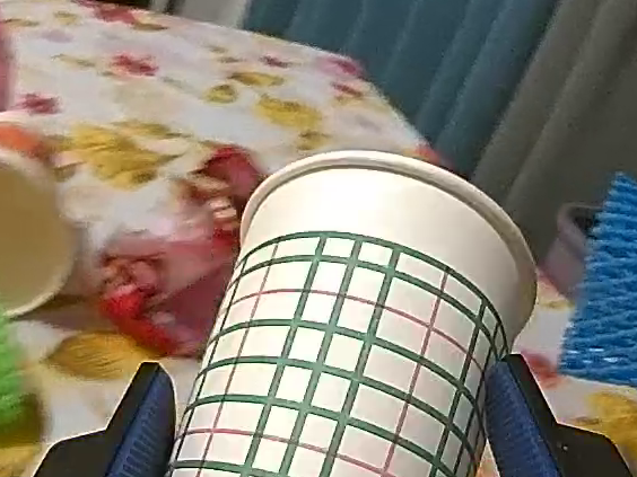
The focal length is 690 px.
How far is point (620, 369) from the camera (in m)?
0.228
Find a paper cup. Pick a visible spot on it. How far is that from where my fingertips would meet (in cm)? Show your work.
Where the fingertips would meet: at (329, 386), depth ≈ 13.1 cm
Paper cup: at (330, 442), depth ≈ 9.6 cm
Forward = object depth − fingertip depth = 9.6 − 13.1 = -3.5 cm
Right of the fingertips ≈ 0.0 cm
Down from the fingertips ≈ 0.0 cm
Straight-line distance = √(forward² + right² + down²) = √((-3.5)² + 0.0² + 0.0²) = 3.5 cm
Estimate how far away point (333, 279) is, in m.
0.111
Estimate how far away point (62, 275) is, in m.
0.263
